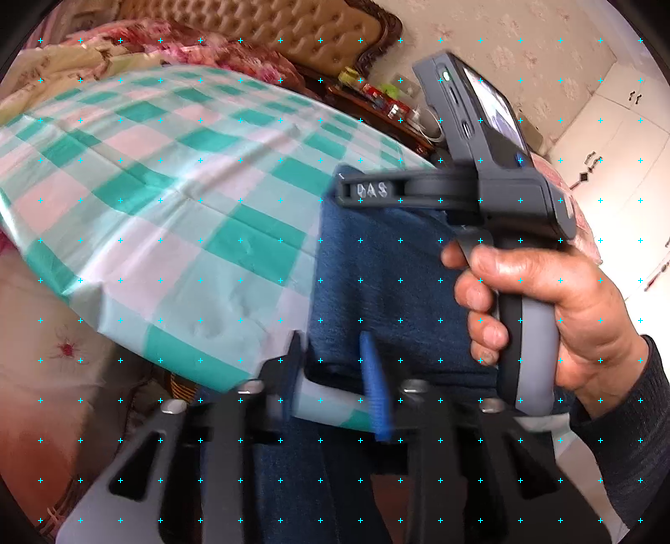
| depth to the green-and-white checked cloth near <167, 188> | 16.6 centimetres |
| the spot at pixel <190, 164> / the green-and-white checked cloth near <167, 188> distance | 4.6 centimetres |
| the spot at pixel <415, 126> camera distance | 114.6 centimetres |
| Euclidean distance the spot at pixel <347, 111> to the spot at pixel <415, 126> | 40.9 centimetres |
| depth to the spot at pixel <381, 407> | 7.4 centimetres |
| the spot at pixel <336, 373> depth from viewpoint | 13.1 centimetres |
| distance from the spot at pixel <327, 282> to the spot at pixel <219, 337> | 7.6 centimetres |
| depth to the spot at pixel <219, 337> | 12.4 centimetres |
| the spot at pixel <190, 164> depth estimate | 19.7 centimetres |
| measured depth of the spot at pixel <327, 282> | 16.8 centimetres |
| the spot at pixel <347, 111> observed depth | 97.3 centimetres |
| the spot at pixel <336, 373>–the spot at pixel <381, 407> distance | 6.0 centimetres |
